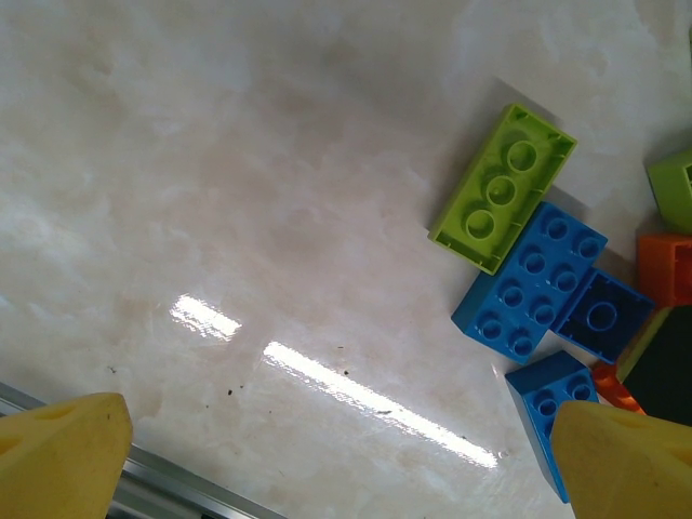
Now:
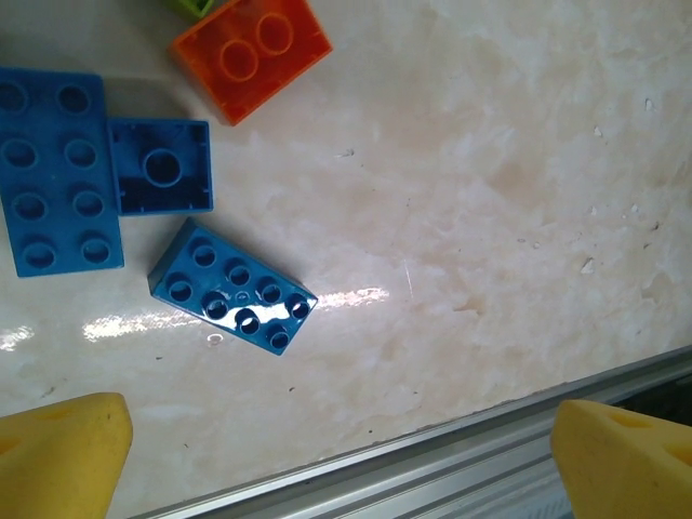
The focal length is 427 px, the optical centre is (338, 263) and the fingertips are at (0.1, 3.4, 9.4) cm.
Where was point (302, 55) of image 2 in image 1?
out of view
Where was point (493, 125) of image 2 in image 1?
out of view
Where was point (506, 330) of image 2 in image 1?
out of view
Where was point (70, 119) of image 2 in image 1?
[576, 258]
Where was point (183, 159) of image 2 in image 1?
[618, 318]
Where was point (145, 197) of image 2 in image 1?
[577, 329]
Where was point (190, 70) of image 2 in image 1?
[668, 266]
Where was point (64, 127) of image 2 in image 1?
[569, 260]
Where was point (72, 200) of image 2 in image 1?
[537, 307]
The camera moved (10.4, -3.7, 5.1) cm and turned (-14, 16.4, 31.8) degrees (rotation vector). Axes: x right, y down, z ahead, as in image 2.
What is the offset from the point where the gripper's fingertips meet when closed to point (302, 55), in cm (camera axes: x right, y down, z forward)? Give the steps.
Match in image 1: out of view, so can't triangulate
Depth by eye ~ 15.4 cm
Right of the camera = (x - centre x) * depth / focal length = (302 - 338) * 15.4 / 427 = -1.3 cm
Down from the camera = (y - centre y) * depth / focal length = (55 - 263) * 15.4 / 427 = -7.5 cm
From the fingertips = (right, down, depth) - fingertips = (-1.3, -7.5, 15.4) - (0.1, 3.4, 9.4) = (-1.4, -10.9, 6.0) cm
If I closed now, would that point be between the fingertips? no
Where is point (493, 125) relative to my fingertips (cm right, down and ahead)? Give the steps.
Match in image 1: out of view, so can't triangulate
Depth by eye ~ 23.0 cm
Right of the camera = (x - centre x) * depth / focal length = (493 - 338) * 23.0 / 427 = 8.3 cm
Down from the camera = (y - centre y) * depth / focal length = (125 - 263) * 23.0 / 427 = -7.4 cm
From the fingertips = (right, down, depth) - fingertips = (8.3, -7.4, 23.0) - (0.1, 3.4, 9.4) = (8.2, -10.8, 13.6) cm
If I closed now, would that point be between the fingertips? no
